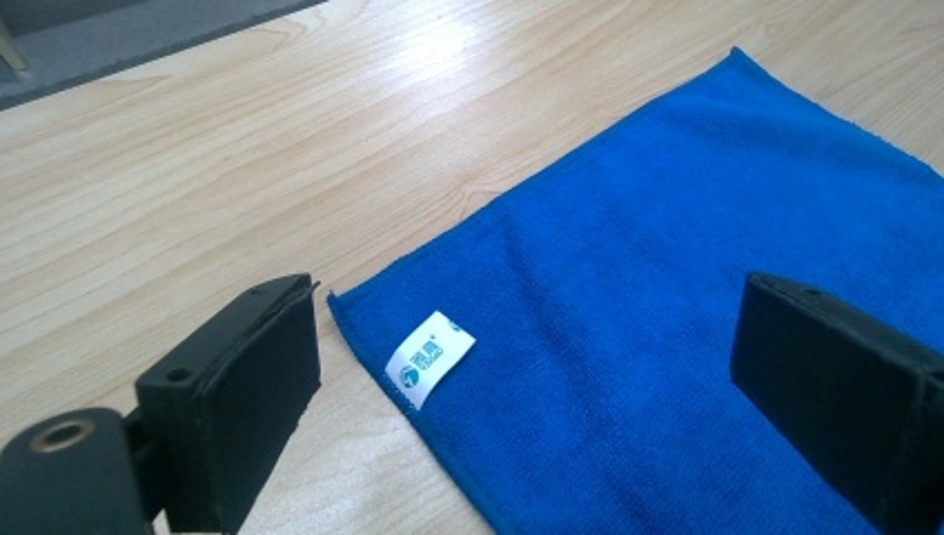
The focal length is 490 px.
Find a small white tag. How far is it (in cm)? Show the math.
Location: (435, 348)
Edges: (399, 388), (453, 325)
Size in the image = √((453 − 399)² + (388 − 325)²) = 83 px
Actual size ≈ 3.1 cm
Depth = focal length × actual size ÷ size in the image = 490 × 3.1 ÷ 83 = 18.3 cm
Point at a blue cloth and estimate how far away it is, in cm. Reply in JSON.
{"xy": [591, 429], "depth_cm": 17.9}
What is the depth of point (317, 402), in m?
0.179
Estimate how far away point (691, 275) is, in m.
0.217
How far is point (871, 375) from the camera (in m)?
0.068
